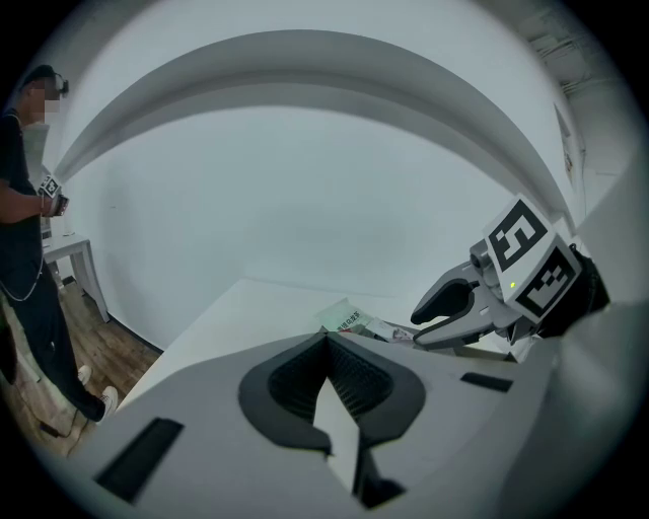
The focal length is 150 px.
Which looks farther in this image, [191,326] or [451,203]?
[451,203]

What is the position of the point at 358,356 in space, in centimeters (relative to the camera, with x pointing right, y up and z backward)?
(1.8, -5.1, -7.2)

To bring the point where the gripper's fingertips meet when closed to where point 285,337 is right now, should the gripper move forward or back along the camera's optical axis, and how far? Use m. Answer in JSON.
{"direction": "forward", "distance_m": 0.179}

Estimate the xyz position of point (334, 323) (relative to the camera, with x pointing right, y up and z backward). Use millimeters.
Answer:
(16, -111, -248)

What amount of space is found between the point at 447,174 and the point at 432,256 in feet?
0.960

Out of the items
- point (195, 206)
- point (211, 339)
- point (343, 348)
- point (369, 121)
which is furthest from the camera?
point (195, 206)

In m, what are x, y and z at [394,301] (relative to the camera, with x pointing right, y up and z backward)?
(0.246, -0.151, -0.500)

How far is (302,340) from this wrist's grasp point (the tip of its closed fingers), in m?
0.027

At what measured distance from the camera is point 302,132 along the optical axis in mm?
364

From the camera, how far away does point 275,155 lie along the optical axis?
0.382 m

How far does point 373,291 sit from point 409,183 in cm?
37.2

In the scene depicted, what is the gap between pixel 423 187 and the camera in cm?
41.3

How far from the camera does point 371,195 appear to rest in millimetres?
421

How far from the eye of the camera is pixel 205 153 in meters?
0.366

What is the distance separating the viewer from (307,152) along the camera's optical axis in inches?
15.06

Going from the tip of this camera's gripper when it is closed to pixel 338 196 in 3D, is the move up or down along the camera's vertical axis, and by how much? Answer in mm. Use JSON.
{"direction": "up", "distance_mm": 234}

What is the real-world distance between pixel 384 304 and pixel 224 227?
581mm

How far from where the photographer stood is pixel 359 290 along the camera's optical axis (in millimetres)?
513

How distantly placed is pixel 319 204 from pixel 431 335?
399 mm

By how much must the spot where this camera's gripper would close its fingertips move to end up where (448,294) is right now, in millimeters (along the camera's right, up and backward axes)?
(159, 5, -62)

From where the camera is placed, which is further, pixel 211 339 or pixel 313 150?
pixel 313 150

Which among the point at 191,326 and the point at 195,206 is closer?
the point at 191,326

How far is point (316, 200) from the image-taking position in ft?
1.391

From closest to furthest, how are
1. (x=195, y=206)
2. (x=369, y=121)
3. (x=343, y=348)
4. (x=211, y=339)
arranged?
(x=343, y=348) < (x=211, y=339) < (x=369, y=121) < (x=195, y=206)

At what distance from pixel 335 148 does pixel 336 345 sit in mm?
471

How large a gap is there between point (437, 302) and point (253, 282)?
0.490 metres

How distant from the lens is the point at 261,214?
0.432 meters
